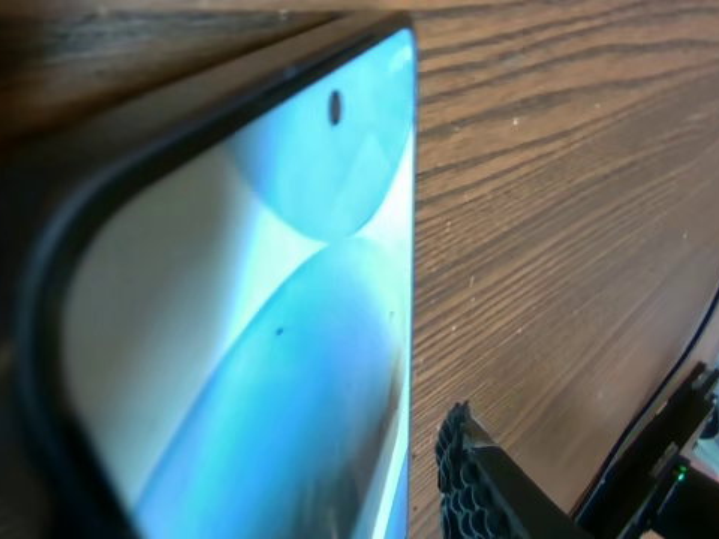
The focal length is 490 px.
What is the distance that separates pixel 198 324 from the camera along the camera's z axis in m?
0.064

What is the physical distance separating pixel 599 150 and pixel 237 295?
131mm

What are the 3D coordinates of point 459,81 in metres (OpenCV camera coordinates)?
(0.020, -0.037, 0.098)

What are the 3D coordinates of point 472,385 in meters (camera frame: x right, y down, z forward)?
(0.036, 0.037, 0.158)

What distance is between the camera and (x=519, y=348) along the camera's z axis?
0.561 ft

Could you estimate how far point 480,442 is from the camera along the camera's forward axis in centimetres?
8.0

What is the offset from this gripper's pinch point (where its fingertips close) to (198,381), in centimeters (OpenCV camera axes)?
(-1.6, -1.8, -2.8)

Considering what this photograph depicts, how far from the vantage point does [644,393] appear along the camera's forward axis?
1.198 feet

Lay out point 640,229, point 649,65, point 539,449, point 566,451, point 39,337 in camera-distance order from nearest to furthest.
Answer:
point 39,337 < point 649,65 < point 640,229 < point 539,449 < point 566,451

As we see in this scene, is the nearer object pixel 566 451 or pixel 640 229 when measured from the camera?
pixel 640 229

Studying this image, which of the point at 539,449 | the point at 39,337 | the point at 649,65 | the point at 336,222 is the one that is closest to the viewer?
the point at 39,337

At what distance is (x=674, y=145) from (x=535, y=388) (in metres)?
0.110

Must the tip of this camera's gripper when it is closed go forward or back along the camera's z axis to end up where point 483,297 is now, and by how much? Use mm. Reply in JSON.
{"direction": "forward", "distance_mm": 44}

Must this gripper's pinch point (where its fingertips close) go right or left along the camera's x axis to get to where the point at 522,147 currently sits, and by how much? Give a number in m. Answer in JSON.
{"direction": "right", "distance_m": 0.046}

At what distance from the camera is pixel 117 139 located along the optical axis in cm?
5.4

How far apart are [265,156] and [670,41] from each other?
0.507 feet

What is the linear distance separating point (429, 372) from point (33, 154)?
108 mm

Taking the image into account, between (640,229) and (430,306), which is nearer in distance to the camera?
(430,306)

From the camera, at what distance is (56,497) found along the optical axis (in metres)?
0.061

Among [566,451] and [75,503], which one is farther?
[566,451]

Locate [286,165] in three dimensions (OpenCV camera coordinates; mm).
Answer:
(-10, -14, 66)

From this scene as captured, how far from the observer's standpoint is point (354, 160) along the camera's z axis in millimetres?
76

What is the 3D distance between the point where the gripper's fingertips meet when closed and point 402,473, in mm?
44

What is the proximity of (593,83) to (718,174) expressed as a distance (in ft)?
0.572

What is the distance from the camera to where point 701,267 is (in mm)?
322

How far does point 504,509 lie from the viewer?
62 mm

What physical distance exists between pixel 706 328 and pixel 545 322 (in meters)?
0.343
